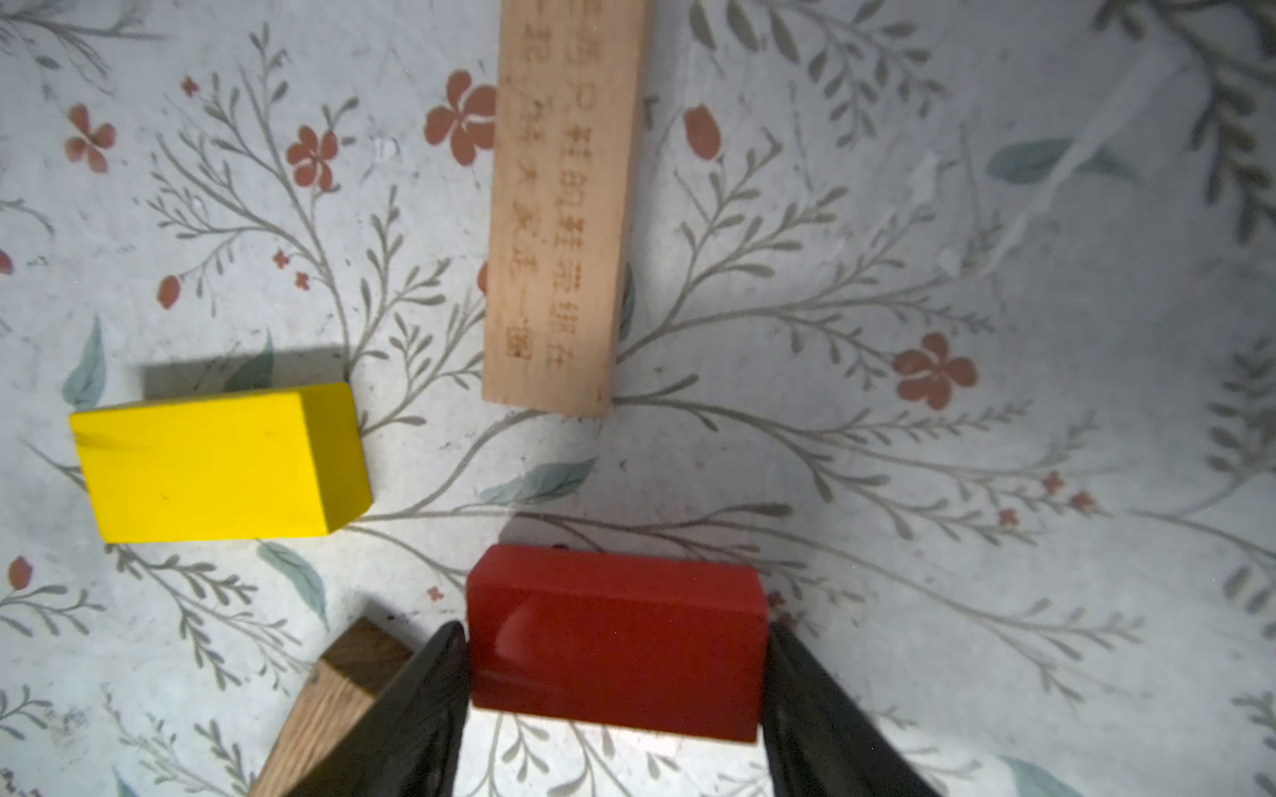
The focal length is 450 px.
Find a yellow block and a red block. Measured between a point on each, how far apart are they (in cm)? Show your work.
Yellow block: pixel (236, 466), depth: about 9.6 cm
Red block: pixel (605, 637), depth: about 8.7 cm
Gap in the image plane: about 8.4 cm
Depth gap = 9.6 - 8.7 = 0.9 cm
Total distance = sqrt(gap in the image plane^2 + depth gap^2) = sqrt(8.4^2 + 0.9^2) = 8.4 cm
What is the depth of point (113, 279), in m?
0.110
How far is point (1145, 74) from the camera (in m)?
0.076
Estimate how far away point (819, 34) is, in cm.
8.1
